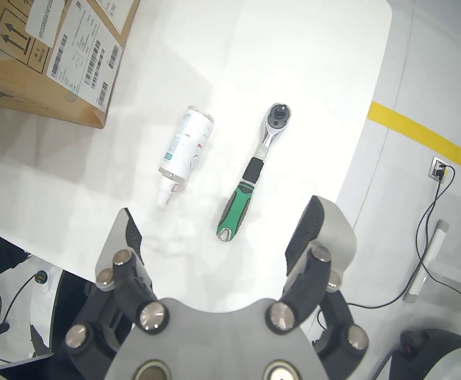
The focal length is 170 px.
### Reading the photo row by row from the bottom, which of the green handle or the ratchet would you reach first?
the green handle

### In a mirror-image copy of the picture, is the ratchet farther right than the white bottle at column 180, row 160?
no

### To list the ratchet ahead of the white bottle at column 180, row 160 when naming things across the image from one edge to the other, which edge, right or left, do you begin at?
right

